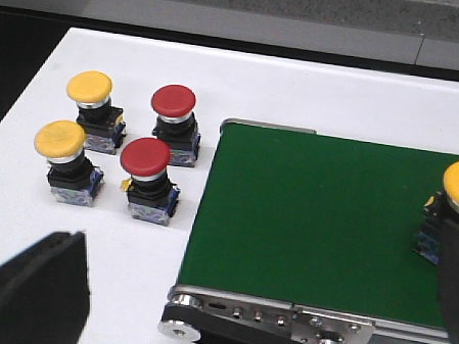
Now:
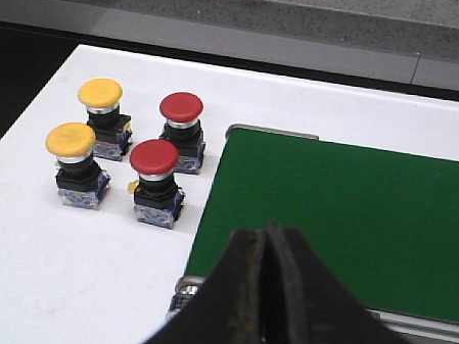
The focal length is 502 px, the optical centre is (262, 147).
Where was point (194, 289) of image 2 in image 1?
[186, 298]
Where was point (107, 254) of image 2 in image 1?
[102, 254]
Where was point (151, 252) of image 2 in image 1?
[146, 251]
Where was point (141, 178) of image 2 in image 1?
[133, 178]
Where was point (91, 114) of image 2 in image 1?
[81, 109]
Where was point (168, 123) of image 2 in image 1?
[160, 117]
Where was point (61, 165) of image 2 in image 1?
[52, 165]
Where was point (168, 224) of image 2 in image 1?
[163, 221]
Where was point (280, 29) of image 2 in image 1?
[278, 9]
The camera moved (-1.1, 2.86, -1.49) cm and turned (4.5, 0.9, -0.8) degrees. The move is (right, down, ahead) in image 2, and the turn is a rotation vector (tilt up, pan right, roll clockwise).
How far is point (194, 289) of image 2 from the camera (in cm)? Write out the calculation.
Match in image 1: (186, 298)
Lens distortion: small
With the camera's turn undone = (186, 298) rotated by (-4.5, -0.9, 0.8) degrees = (173, 341)
Disparity in y = 341 - 289 = 52 px
Pixels from centre = 341 - 147 = 194 px
Depth = (focal length * move down - pixels from centre * move ahead) / disparity = (502 * 2.86 - 194 * (-1.49)) / 52 = (1435.72 - (-289.06)) / 52 = 1724.78 / 52 = 33.2 cm
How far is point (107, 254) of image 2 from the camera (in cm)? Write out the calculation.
Match in image 1: (102, 254)
Lens distortion: small
With the camera's turn undone = (102, 254) rotated by (-4.5, -0.9, 0.8) degrees = (88, 294)
Disparity in y = 294 - 254 = 40 px
Pixels from centre = 294 - 147 = 147 px
Depth = (focal length * move down - pixels from centre * move ahead) / disparity = (502 * 2.86 - 147 * (-1.49)) / 40 = (1435.72 - (-219.03)) / 40 = 1654.75 / 40 = 41.4 cm
